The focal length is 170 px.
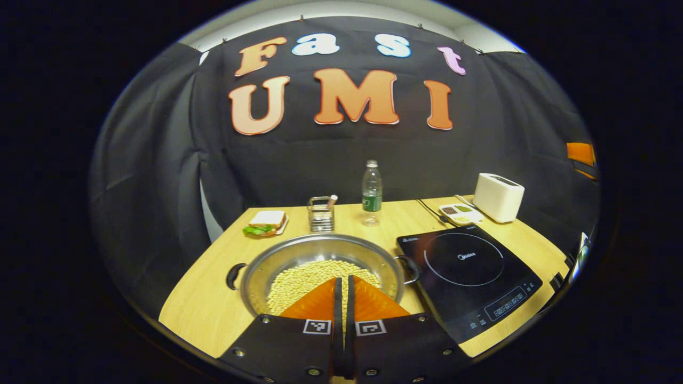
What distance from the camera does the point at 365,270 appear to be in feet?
1.045

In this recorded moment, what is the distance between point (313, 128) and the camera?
67.4cm

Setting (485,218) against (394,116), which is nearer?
(485,218)

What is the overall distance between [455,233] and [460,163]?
0.564 metres

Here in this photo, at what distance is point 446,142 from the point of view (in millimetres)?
667

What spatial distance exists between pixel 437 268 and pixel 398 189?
23.05 inches

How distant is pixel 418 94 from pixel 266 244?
891 millimetres

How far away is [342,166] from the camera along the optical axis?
757 millimetres

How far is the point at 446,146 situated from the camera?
0.678 metres

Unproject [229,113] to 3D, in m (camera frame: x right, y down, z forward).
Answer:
(-0.543, -0.462, 0.613)

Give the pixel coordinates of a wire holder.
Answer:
[322, 213]

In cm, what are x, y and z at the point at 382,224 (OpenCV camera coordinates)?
(14.4, 10.7, 55.3)

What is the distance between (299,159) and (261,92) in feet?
1.379

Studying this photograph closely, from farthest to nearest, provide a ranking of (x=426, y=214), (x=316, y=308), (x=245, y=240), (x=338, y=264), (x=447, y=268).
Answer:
(x=426, y=214)
(x=245, y=240)
(x=338, y=264)
(x=447, y=268)
(x=316, y=308)

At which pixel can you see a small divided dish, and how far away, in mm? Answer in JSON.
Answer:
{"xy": [460, 213], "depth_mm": 515}

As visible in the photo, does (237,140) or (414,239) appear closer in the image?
(414,239)

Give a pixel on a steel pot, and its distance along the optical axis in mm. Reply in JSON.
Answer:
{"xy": [320, 256], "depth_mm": 355}

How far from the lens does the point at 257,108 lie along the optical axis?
0.615 m

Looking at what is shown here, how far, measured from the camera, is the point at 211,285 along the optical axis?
0.841 feet

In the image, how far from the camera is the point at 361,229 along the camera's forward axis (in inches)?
21.00

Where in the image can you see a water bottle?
(372, 193)

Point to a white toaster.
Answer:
[499, 196]

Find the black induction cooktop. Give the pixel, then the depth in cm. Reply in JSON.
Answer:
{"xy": [469, 272], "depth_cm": 22.5}
